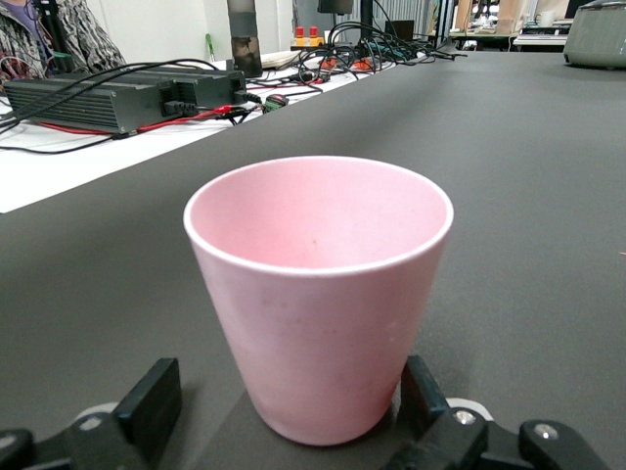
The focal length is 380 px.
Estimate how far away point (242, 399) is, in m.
0.147
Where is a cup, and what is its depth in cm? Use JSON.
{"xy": [318, 294], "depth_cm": 8.2}
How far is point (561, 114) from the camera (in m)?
0.558
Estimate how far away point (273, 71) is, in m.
1.099
